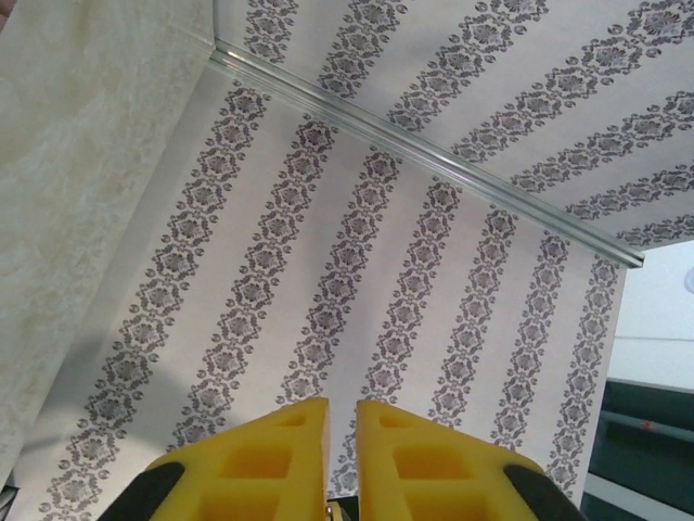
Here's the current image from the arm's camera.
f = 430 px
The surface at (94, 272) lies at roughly 547 mm from the camera.
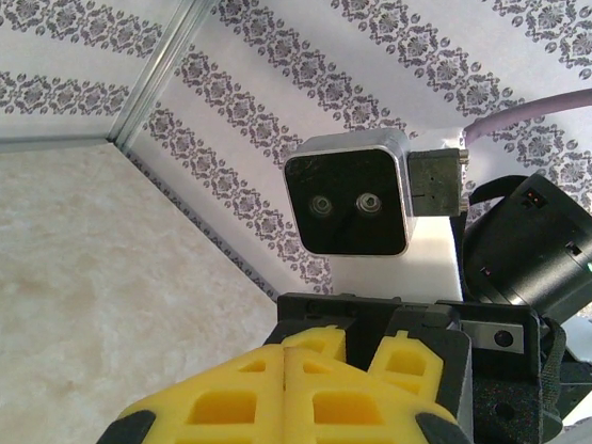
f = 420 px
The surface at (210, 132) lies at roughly 805 mm from the camera.
